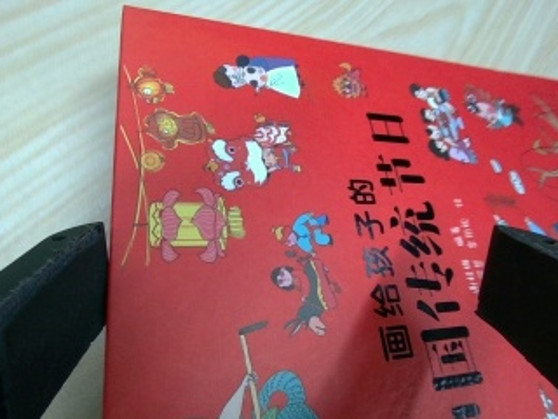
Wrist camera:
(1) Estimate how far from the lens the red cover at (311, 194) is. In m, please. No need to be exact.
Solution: 0.11 metres
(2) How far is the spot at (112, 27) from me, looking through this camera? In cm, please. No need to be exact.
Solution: 16 centimetres
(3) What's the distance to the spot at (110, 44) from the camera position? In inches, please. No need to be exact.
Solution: 6 inches
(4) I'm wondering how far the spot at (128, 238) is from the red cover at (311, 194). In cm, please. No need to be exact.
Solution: 5 centimetres
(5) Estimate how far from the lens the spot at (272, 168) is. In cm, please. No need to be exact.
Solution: 11 centimetres
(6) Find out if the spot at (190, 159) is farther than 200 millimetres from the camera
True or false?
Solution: false
